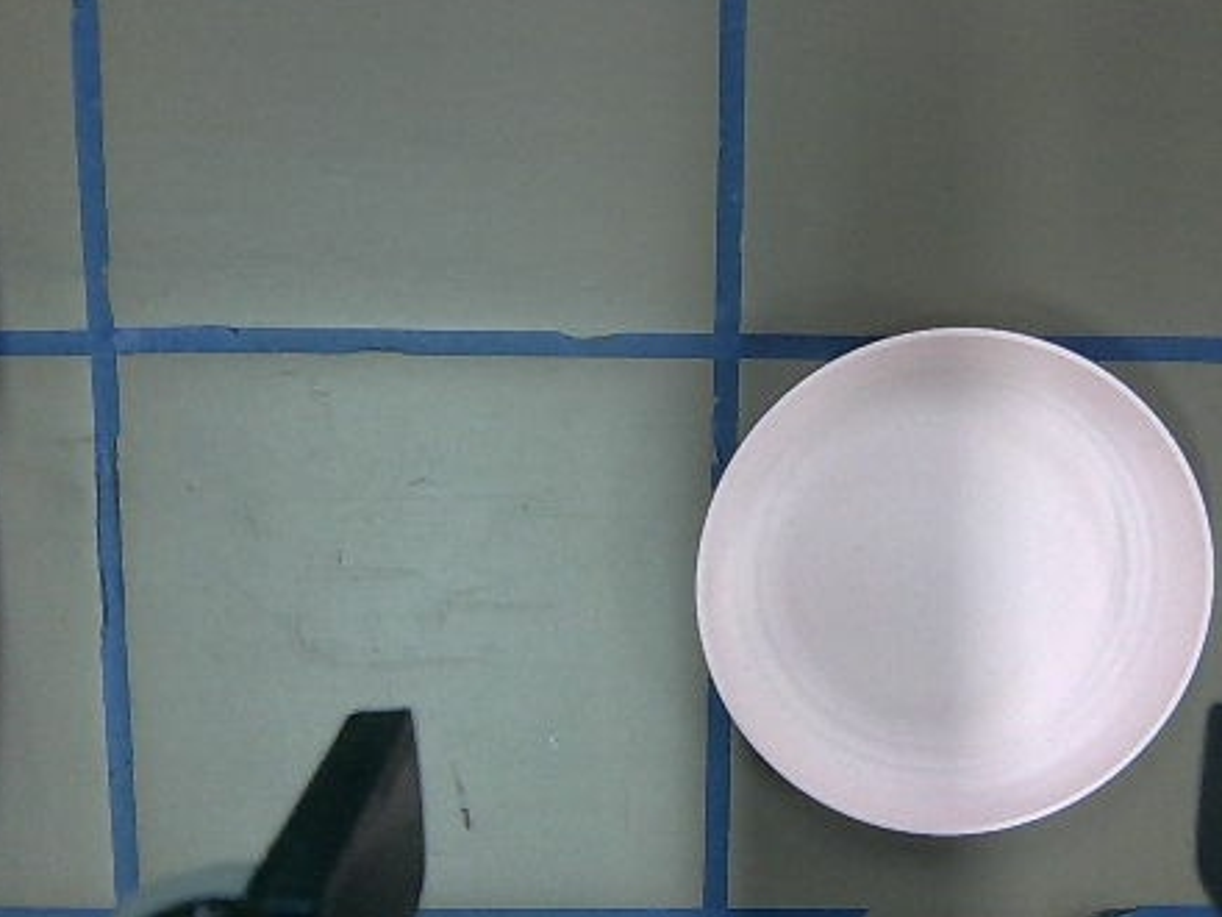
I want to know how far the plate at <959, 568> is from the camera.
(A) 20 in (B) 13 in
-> (A)
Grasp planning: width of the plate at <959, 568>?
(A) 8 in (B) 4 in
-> (A)
